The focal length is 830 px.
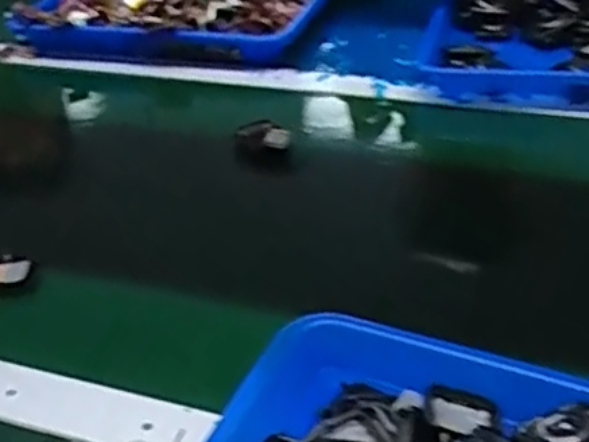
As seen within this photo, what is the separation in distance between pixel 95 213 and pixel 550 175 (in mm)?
1074

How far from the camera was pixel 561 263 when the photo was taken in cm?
80.6

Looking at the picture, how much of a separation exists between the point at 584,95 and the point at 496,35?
16.6 centimetres

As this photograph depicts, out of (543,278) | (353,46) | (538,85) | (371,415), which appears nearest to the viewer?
(371,415)

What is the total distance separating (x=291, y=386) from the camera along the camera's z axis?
427 mm

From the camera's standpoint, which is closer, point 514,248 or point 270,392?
point 270,392

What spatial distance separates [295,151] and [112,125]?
87.8cm

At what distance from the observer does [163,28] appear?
86.6cm

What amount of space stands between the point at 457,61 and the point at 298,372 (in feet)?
1.479

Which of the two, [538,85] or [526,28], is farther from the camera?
[526,28]

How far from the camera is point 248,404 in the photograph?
1.335 feet

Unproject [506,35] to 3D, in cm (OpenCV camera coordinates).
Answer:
(21.6, -18.9, 85.7)

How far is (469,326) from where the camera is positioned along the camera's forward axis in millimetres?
852

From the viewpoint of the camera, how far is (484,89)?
29.66 inches

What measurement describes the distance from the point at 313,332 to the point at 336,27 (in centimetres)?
60.9

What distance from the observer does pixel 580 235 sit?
0.790m

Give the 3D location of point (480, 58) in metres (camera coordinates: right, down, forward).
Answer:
(0.171, -0.149, 0.771)

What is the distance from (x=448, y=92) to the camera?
2.518 ft

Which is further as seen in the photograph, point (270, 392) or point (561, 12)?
point (561, 12)

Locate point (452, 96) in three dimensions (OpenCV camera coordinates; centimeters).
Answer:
(14.4, -11.4, 76.6)

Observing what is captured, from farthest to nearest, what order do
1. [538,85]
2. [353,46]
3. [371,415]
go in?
[353,46] → [538,85] → [371,415]

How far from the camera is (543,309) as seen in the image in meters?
0.824
